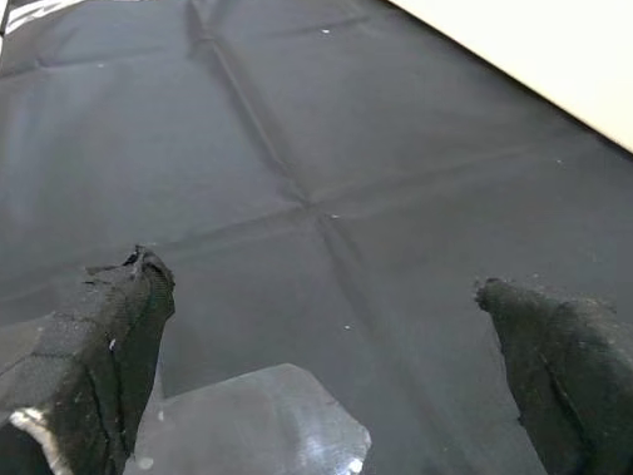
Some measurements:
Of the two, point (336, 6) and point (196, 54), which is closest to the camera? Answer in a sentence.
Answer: Of point (336, 6) and point (196, 54), nearest the camera position is point (196, 54).
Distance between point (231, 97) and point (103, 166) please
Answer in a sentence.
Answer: Taking depth into account, point (231, 97) and point (103, 166) are 9.2 centimetres apart.
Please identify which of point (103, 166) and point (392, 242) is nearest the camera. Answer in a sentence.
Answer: Comparing point (103, 166) and point (392, 242), the smaller distance from the camera belongs to point (392, 242).
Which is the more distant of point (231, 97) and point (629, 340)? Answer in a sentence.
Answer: Looking at point (231, 97) and point (629, 340), the one further back is point (231, 97).
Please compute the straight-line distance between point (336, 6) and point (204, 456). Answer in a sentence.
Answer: The actual distance between point (336, 6) and point (204, 456) is close to 37.2 centimetres.
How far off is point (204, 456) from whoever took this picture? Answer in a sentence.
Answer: The distance from the camera to point (204, 456) is 14.7 centimetres.
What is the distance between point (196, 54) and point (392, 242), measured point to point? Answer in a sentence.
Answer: A string stretched from point (196, 54) to point (392, 242) would measure 22.2 centimetres.
